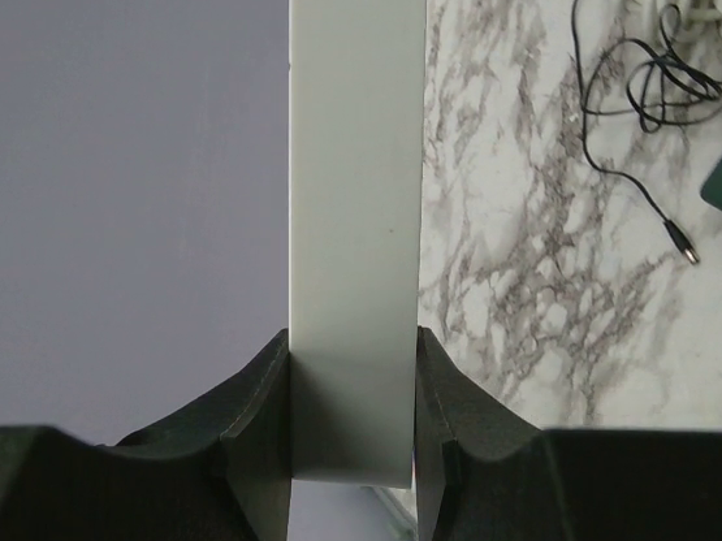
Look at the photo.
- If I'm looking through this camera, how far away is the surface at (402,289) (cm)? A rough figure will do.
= 12
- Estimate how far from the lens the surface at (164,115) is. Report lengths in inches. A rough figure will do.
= 22
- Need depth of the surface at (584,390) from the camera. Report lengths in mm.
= 407
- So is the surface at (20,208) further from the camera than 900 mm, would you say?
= no
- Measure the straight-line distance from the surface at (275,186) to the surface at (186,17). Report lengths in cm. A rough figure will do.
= 21
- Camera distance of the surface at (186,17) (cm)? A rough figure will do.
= 55
